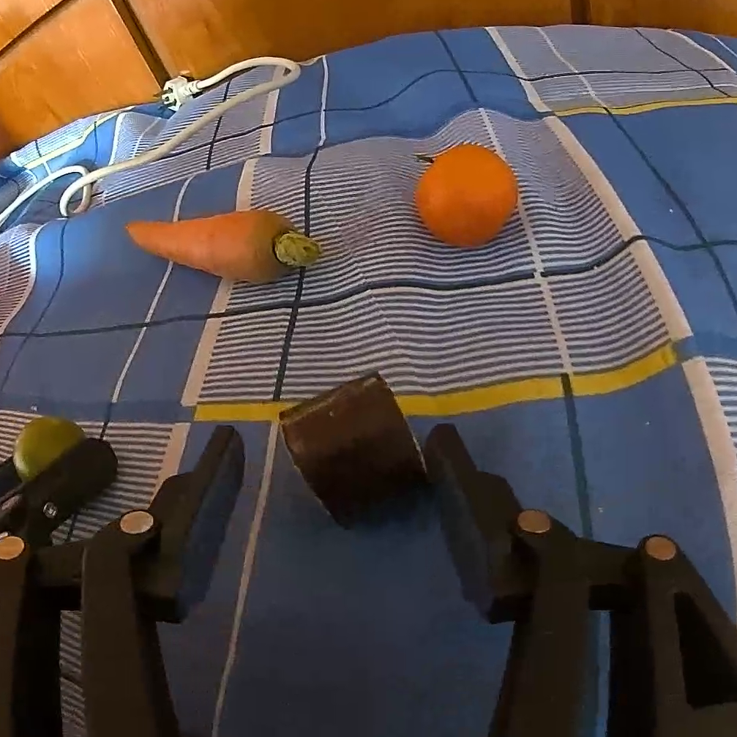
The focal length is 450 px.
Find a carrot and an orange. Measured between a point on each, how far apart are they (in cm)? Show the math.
Carrot: at (218, 242), depth ≈ 18.3 cm
Orange: at (465, 195), depth ≈ 14.8 cm
Gap in the image plane ≈ 9.5 cm
Depth gap = 18.3 - 14.8 = 3.5 cm
Straight-line distance = √(gap in the image plane² + depth gap²) = √(9.5² + 3.5²) = 10.1 cm
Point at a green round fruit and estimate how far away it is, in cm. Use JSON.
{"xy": [47, 440], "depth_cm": 13.9}
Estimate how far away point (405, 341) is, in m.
0.150
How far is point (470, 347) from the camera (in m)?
0.140
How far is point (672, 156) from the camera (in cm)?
16.2
